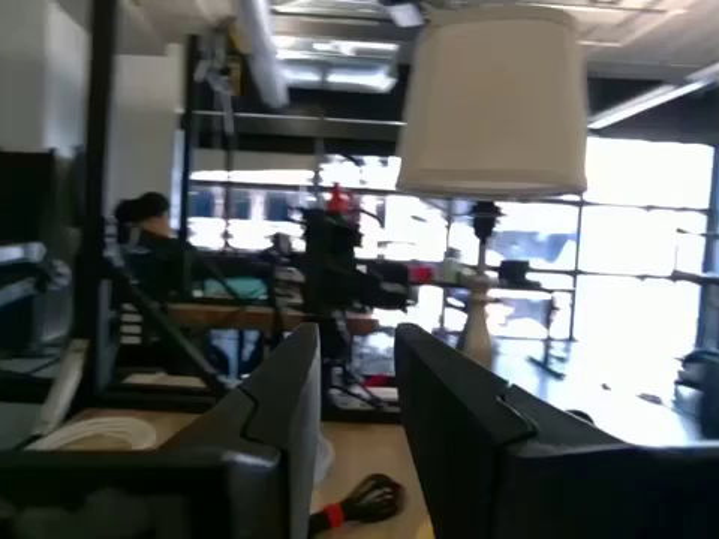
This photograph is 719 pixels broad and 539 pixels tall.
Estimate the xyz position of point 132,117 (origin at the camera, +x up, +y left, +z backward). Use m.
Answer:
(1.385, 2.067, -4.263)

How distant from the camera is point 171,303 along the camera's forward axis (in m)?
1.864

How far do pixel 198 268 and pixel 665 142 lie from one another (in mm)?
4659

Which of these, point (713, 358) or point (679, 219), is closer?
point (713, 358)

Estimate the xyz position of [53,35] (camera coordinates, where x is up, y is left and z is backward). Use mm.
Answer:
(1895, 2472, -3706)

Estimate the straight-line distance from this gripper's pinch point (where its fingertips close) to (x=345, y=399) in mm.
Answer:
715

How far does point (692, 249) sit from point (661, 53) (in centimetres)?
176.4

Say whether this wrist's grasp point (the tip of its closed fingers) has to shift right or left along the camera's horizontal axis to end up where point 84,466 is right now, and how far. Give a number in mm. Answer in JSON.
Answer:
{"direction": "left", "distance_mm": 22}

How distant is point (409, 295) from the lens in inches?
24.82

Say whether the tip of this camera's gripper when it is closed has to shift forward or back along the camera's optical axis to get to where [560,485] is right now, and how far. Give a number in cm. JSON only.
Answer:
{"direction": "back", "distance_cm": 5.7}

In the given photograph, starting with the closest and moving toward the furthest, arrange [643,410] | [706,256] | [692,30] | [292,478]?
1. [292,478]
2. [643,410]
3. [692,30]
4. [706,256]

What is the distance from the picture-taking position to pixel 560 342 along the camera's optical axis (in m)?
4.819

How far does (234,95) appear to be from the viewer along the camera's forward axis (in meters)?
4.795

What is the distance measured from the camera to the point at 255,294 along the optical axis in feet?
6.611

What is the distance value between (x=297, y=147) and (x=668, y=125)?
11.738 feet

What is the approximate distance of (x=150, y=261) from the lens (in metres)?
1.972

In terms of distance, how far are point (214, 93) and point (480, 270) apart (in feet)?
15.311

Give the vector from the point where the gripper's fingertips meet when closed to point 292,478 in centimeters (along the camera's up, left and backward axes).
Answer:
(-1.0, 1.1, 4.5)

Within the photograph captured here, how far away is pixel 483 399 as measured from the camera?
2.92 inches

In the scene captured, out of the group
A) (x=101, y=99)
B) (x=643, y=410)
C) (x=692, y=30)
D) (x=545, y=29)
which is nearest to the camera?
(x=545, y=29)

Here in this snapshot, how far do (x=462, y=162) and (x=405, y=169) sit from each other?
0.248ft

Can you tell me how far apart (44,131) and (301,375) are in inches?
179.05

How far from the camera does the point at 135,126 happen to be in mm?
4266

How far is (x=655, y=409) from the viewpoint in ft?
12.267

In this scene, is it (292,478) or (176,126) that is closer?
(292,478)

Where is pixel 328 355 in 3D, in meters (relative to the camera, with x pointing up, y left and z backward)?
(-0.131, 0.048, -0.743)

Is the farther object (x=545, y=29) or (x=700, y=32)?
(x=700, y=32)
